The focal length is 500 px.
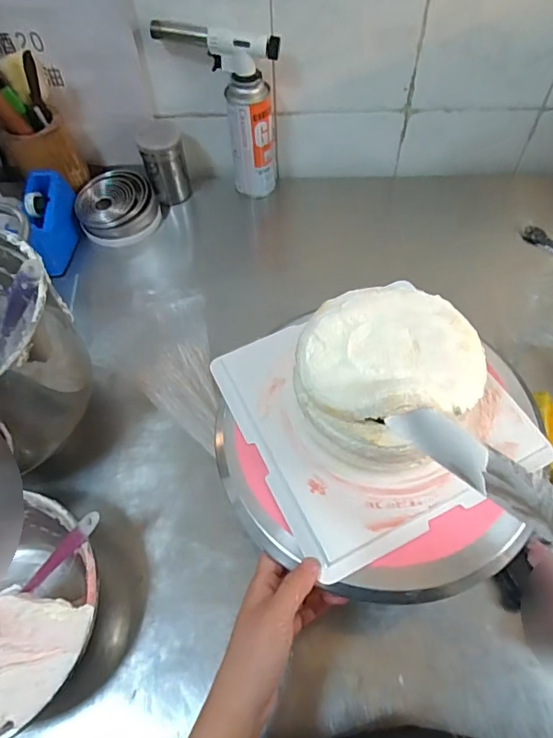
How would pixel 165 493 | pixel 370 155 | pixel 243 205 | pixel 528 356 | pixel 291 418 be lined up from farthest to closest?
pixel 243 205 > pixel 370 155 > pixel 528 356 > pixel 165 493 > pixel 291 418

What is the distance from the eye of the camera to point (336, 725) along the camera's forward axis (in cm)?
44.5

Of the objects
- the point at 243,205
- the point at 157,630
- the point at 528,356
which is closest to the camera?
the point at 157,630

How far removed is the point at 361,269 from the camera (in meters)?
1.00

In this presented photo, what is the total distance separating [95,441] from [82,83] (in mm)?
535

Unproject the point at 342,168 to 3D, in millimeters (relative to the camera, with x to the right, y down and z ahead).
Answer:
(109, -333, 830)

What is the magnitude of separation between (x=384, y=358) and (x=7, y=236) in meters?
0.38

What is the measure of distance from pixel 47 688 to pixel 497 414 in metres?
0.43

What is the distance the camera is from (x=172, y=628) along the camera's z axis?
19.44 inches

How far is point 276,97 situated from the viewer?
29.02 inches

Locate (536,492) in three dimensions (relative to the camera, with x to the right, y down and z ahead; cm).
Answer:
(16.5, 7.8, 31.7)

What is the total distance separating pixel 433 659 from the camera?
470 mm

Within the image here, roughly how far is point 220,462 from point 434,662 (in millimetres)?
276

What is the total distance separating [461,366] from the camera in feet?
1.22

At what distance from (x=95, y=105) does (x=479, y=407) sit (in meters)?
0.72

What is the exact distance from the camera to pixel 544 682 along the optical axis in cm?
45.6

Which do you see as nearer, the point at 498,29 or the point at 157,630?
the point at 157,630

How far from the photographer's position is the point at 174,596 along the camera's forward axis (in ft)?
1.67

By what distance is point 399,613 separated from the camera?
1.608 ft

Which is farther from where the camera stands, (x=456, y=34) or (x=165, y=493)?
(x=456, y=34)

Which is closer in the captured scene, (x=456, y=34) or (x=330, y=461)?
(x=330, y=461)

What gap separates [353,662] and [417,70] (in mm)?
743

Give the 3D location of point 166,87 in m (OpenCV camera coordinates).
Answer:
(-0.161, -0.412, 0.732)
